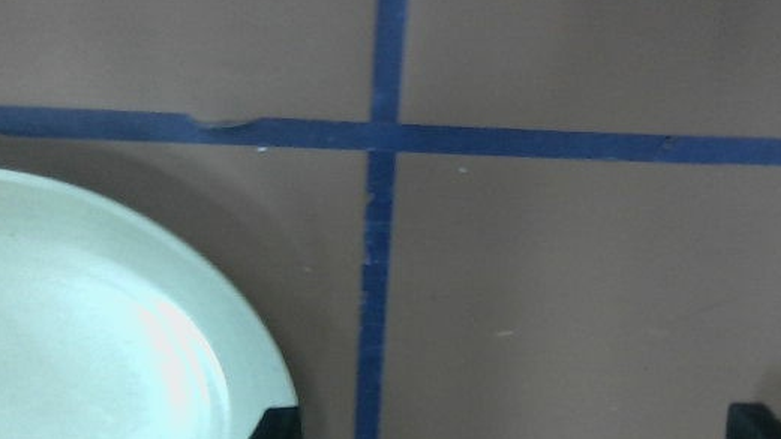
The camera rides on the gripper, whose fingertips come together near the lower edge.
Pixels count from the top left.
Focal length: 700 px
How far is the round pale mint-green plate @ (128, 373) displaced sideways from the gripper fingers?
Left: 13.3 centimeters
How far in the gripper's pointing direction does the round pale mint-green plate lie beyond the fingertips?
Approximately 8.6 centimeters
